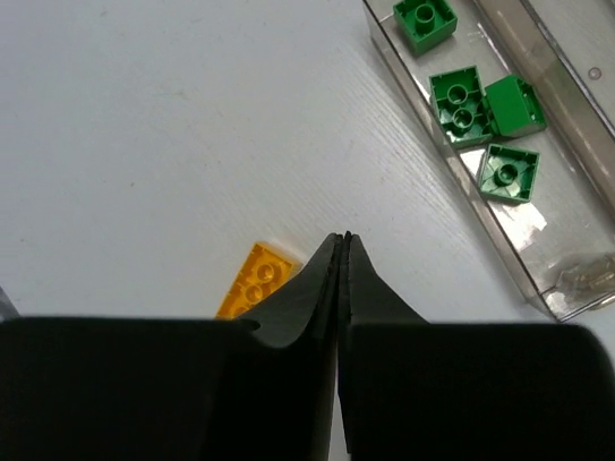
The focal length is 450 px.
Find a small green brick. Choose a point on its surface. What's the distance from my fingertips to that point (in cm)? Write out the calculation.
Where the fingertips would meet: at (343, 245), depth ≈ 14.9 cm
Small green brick: at (426, 19), depth ≈ 30.9 cm
Ahead = object depth - fingertip depth = 30.9 - 14.9 = 16.0 cm
Right of the fingertips ≈ 5.1 cm
Down from the fingertips ≈ -14.0 cm
Total distance = sqrt(ahead^2 + right^2 + down^2) = sqrt(16.0^2 + 5.1^2 + (-14.0)^2) = 21.9 cm
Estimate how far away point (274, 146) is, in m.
0.33
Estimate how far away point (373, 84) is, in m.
0.32
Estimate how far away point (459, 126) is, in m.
0.29
